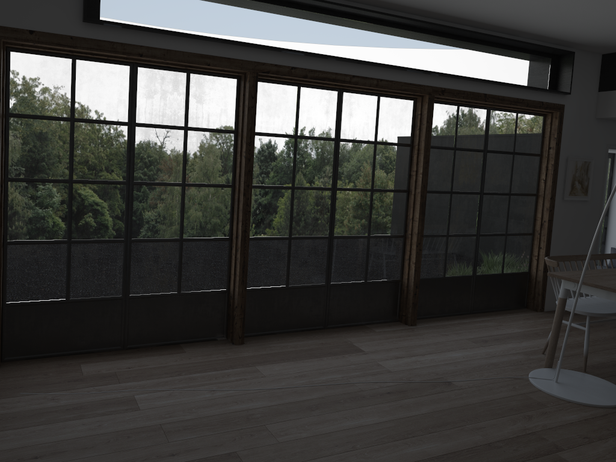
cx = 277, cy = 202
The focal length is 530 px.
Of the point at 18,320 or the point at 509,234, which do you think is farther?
the point at 509,234

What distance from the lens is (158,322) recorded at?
4.14 meters

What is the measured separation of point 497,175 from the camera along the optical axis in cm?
554

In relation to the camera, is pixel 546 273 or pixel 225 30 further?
pixel 546 273

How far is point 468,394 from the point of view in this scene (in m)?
3.58

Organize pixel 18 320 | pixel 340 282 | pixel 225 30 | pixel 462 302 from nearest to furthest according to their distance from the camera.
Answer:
pixel 18 320 < pixel 225 30 < pixel 340 282 < pixel 462 302

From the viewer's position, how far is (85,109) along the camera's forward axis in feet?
12.3

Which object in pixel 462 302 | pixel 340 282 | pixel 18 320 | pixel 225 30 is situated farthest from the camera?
pixel 462 302

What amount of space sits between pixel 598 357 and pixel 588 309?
57cm

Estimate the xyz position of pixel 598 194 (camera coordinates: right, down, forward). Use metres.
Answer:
(3.66, -0.10, 6.05)

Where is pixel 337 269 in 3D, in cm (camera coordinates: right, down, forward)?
(55, 60, 480)

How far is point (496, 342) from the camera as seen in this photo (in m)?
4.70

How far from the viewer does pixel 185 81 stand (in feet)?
13.3

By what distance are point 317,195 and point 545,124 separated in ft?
9.47

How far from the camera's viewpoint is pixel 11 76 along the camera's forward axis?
11.6 feet

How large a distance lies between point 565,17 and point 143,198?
3.84 m

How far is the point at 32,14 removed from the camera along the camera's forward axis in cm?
343

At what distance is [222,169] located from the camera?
4242 mm

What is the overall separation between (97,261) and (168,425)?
4.68ft

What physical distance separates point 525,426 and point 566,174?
347 cm

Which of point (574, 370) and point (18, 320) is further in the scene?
point (574, 370)

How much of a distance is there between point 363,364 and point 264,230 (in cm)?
132

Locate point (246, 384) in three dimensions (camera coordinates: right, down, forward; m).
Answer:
(-0.20, 1.21, 3.54)
